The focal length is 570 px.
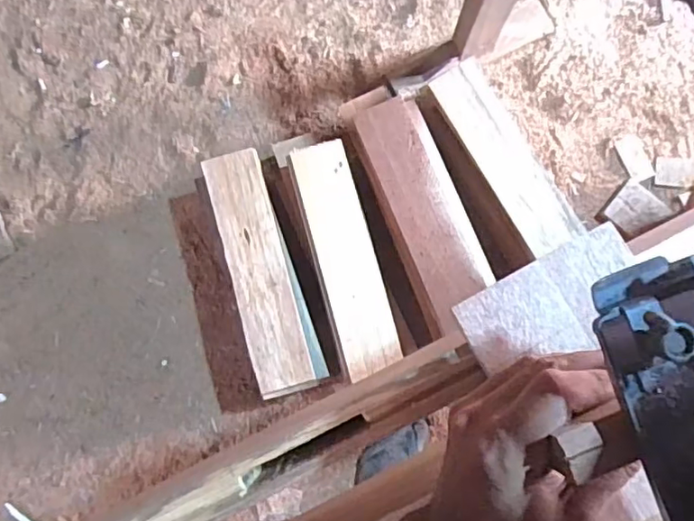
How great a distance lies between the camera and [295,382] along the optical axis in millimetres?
1091

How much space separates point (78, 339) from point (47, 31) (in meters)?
0.687

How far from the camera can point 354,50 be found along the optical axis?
1.317 m

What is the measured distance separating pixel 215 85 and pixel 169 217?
0.322 metres

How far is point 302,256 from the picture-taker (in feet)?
4.085

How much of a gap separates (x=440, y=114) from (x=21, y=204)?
3.028ft

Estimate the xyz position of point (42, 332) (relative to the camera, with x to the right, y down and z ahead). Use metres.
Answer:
(-0.679, 0.160, 1.267)

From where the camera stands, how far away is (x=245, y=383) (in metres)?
1.280

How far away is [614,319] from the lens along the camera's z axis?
9.55 inches

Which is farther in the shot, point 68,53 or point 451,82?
point 68,53

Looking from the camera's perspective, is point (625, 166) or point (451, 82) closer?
point (451, 82)

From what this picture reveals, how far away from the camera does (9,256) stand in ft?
4.028

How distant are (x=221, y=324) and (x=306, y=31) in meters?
0.707

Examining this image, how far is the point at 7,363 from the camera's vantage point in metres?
1.271

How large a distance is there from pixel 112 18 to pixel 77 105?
21.2cm

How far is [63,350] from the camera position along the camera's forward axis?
1262 mm

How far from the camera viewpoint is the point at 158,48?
50.74 inches

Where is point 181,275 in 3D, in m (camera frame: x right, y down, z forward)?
(-0.379, 0.034, 1.299)

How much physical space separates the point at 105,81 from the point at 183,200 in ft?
1.027

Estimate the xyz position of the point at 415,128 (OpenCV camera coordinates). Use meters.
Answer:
(0.136, -0.264, 1.135)

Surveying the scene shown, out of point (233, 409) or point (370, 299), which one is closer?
point (370, 299)
